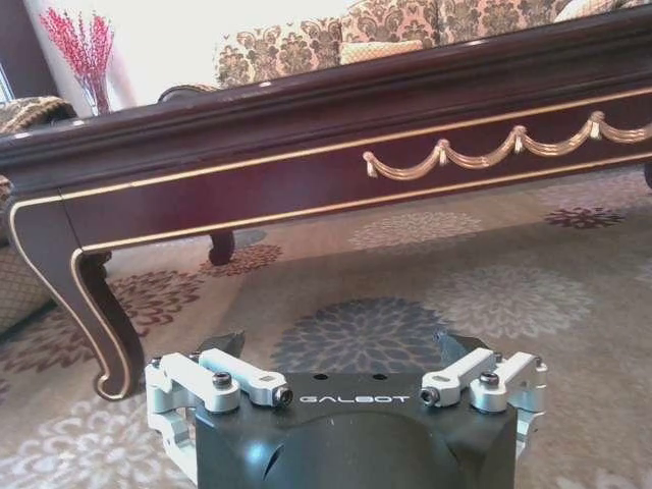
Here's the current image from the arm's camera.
[request] Tell me how far into the scene the curved leg at (101, 315) sits, measured from the camera. Reply in plain English.
[reply] Roughly 0.73 m from the viewpoint.
[request] In terms of distance to the camera, which is greater: pixel (602, 228) or pixel (525, 139)? Reply in plain English.
[reply] Pixel (602, 228).
[request] Pixel (65, 52) or pixel (473, 230): which one is nearer the camera? Reply in plain English.
[reply] That's pixel (473, 230).
[request] How far back from the lens is pixel (486, 109)? Reply in plain English.
[reply] Estimated at 0.57 m.
[request] How far away from the viewer does pixel (564, 201) sit? Reply in plain English.
[reply] Its depth is about 1.41 m.
[request] Pixel (74, 56): more than 1.3 m from the lens or not?
[reply] yes
